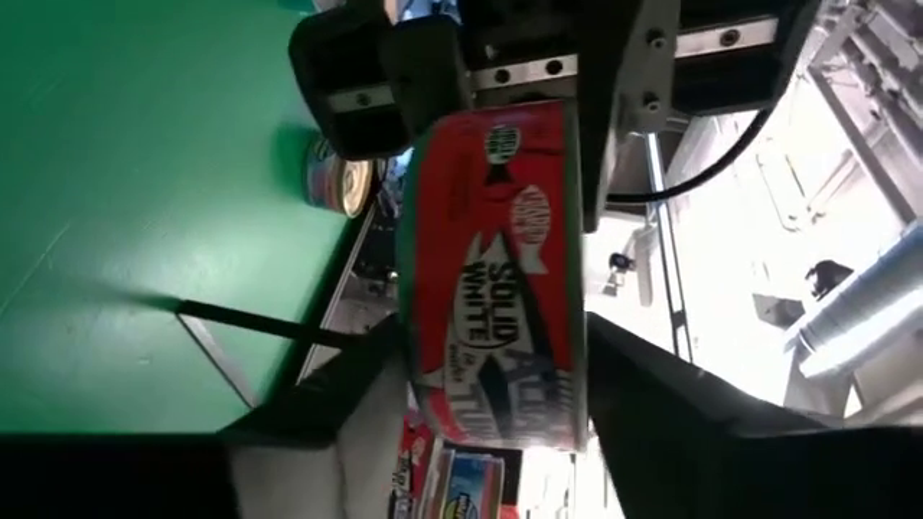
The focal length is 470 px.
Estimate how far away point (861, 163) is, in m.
2.398
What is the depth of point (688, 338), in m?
3.239
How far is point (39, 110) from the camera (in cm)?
19.0
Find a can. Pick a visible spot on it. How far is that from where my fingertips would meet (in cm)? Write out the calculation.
Where the fingertips would meet: at (504, 335), depth ≈ 10.9 cm
Can: at (488, 228), depth ≈ 9.1 cm
Ahead = object depth - fingertip depth = 9.1 - 10.9 = -1.8 cm
Right of the fingertips ≈ -0.5 cm
Down from the fingertips ≈ -2.4 cm
Total distance = sqrt(ahead^2 + right^2 + down^2) = sqrt((-1.8)^2 + (-0.5)^2 + (-2.4)^2) = 3.0 cm
